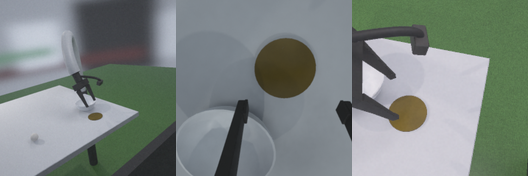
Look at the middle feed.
In this image, the depth of point x=216, y=12 is roughly 7.1 in.
The distance from the camera to the bowl near x=209, y=142 is 9.5 in.
The estimated depth of the coaster near x=284, y=68 from the camera is 7.7 in.
The 3D distance between the coaster near x=284, y=68 and the bowl near x=209, y=142 comes to 7.1 in.
As for point x=247, y=150 and point x=212, y=76, the farther away is point x=247, y=150.
Between point x=224, y=41 and point x=280, y=163, the lens is nearest to point x=224, y=41.
From point x=280, y=163 to point x=216, y=12 it is 10.8 in.
In camera coordinates, point x=181, y=168 has a depth of 11.2 in.
